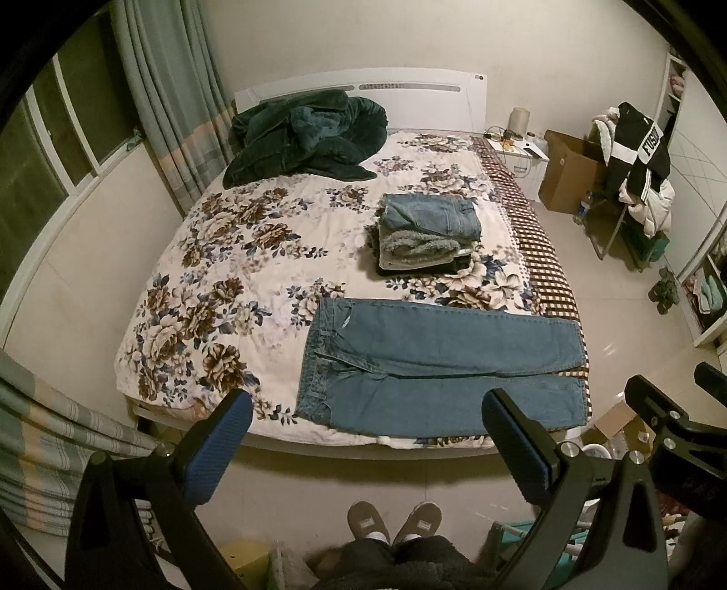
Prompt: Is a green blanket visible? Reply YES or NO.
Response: YES

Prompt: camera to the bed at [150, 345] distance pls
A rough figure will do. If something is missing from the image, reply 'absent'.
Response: Close to 0.85 m.

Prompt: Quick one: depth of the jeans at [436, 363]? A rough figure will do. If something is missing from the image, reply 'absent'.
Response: Its depth is about 0.76 m.

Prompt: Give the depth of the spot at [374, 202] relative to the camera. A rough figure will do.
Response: Estimated at 1.19 m.

